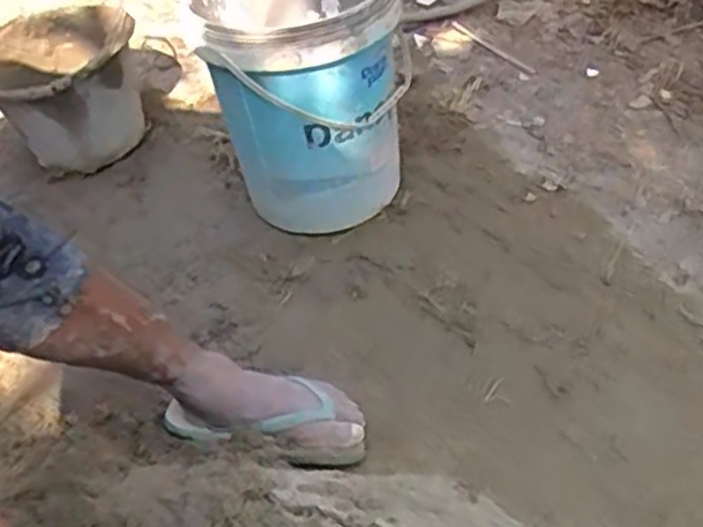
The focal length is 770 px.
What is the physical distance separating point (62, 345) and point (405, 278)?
20.69 inches

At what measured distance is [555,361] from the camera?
3.420ft

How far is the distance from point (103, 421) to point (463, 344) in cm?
51.5

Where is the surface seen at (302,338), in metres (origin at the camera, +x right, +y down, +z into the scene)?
(-0.071, 0.111, 1.150)

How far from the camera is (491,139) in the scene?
1483mm

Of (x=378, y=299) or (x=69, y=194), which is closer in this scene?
(x=378, y=299)

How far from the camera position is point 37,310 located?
80.3 centimetres

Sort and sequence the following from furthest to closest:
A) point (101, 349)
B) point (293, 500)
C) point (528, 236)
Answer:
1. point (528, 236)
2. point (101, 349)
3. point (293, 500)

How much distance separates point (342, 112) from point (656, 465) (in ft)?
2.140

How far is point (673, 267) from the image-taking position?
1163 mm

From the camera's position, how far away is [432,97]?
1606mm

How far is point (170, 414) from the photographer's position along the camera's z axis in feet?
3.431

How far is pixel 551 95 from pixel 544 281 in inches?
22.91

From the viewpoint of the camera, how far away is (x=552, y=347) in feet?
3.477

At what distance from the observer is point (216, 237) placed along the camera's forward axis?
1.342 meters

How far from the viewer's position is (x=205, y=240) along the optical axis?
134.3cm

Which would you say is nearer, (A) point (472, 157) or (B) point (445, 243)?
(B) point (445, 243)

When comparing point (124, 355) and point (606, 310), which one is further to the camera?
point (606, 310)

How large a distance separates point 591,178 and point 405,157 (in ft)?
1.121

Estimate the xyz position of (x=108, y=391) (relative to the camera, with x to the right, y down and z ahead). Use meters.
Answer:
(-0.351, 0.186, 1.154)

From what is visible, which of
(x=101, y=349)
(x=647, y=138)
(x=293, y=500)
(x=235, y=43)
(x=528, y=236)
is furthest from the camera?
(x=647, y=138)

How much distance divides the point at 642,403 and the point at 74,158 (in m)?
1.109

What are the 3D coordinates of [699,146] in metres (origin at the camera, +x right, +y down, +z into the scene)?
(0.632, -0.213, 1.359)
